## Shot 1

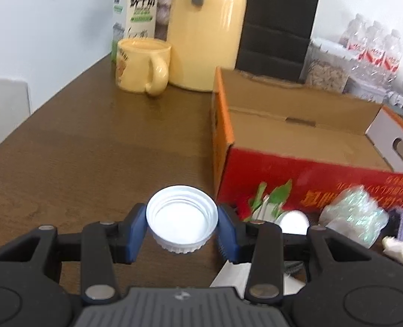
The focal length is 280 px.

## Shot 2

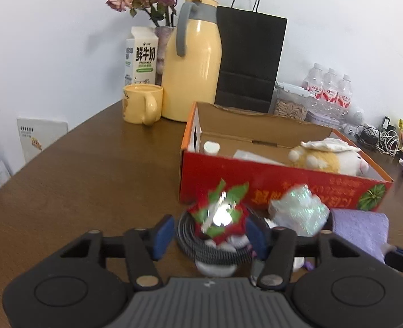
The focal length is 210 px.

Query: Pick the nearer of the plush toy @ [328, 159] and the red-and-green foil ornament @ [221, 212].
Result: red-and-green foil ornament
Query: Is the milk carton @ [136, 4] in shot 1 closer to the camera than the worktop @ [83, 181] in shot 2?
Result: No.
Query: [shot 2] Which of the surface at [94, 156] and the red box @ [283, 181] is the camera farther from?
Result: surface at [94, 156]
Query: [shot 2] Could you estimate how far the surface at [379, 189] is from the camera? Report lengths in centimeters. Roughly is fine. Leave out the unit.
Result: 24
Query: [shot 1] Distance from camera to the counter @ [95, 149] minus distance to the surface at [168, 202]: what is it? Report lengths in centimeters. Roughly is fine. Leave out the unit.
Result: 18
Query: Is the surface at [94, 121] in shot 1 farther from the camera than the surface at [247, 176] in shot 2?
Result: Yes.
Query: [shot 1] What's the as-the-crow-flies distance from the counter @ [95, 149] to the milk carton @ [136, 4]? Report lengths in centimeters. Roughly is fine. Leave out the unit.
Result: 35
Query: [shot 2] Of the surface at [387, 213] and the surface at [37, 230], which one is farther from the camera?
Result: surface at [387, 213]
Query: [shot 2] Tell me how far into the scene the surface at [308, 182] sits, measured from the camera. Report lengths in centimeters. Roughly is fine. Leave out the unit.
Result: 23
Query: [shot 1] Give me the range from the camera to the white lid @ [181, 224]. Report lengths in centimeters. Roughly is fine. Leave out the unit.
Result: 13
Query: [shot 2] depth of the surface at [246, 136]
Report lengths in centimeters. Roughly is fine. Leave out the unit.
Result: 45
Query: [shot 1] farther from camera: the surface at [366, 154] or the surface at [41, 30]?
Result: surface at [41, 30]
